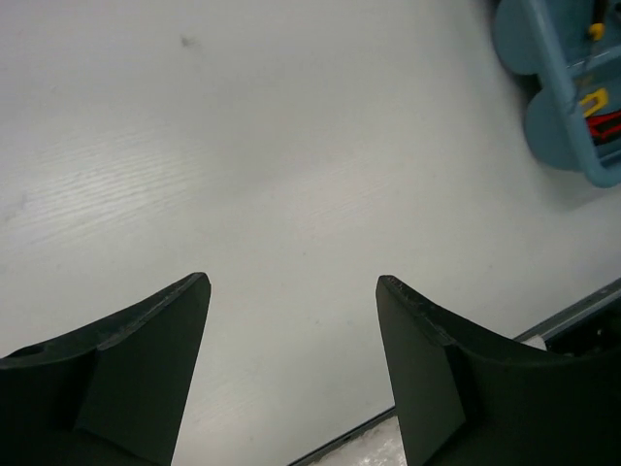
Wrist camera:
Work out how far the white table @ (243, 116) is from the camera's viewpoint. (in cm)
It's 39.1 centimetres away.

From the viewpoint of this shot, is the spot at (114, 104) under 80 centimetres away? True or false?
True.

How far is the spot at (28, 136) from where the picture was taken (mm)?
I'd say 339 millimetres.

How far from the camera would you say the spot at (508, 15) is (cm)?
Its depth is about 43.0 centimetres.

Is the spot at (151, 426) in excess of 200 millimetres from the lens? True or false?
False.

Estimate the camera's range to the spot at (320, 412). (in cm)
Somewhere near 39.3 centimetres.

